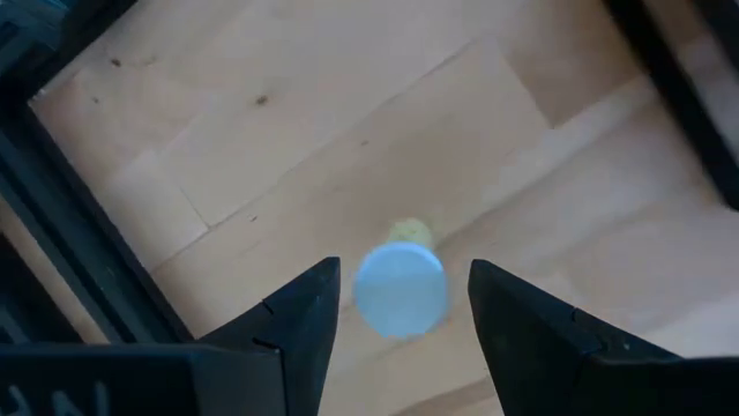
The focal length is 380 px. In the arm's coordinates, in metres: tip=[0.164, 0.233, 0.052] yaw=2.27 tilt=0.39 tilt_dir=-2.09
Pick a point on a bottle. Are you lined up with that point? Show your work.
Bottle: at (400, 288)
Going straight down, the gripper lands at: (407, 275)
Offset right in the picture ≈ -0.002 m
Offset up in the picture ≈ -0.002 m
Picture right, in the arm's axes = (cos(yaw), sin(yaw)) = (cos(2.27), sin(2.27)) = (-0.644, 0.765)
Picture up, in the arm's axes = (-sin(yaw), cos(yaw)) = (-0.765, -0.644)
Move = offset right · picture right + offset up · picture up = -0.002 · (-0.644, 0.765) + (-0.002) · (-0.765, -0.644) = (0.003, 0.000) m
Goal = tip + move = (0.164, 0.233) + (0.003, 0.000) = (0.167, 0.233) m
Length of the move = √(0.003² + 0.000²) = 0.003 m
Lined up (within 0.02 m)? 0.003 < 0.02, so yes
